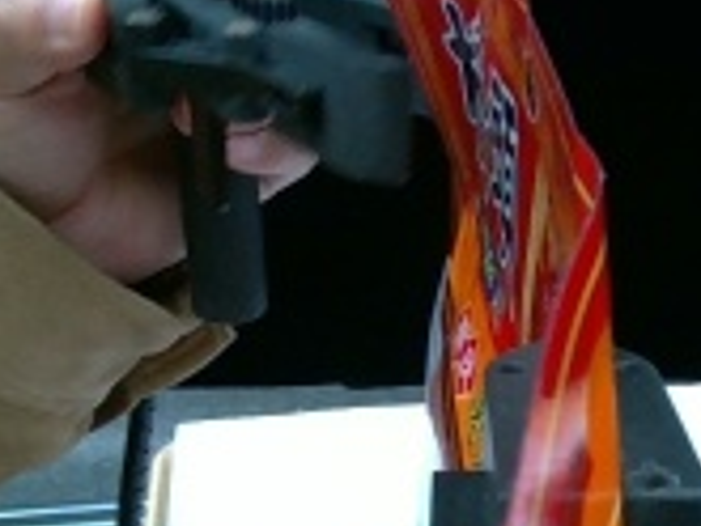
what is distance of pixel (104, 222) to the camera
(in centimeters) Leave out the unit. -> 31.1
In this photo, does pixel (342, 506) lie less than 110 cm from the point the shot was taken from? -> yep
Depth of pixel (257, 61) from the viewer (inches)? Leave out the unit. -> 8.0
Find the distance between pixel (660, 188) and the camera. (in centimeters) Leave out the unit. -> 125.4
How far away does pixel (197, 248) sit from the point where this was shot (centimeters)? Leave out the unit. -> 28.9
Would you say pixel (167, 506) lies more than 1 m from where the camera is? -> nope
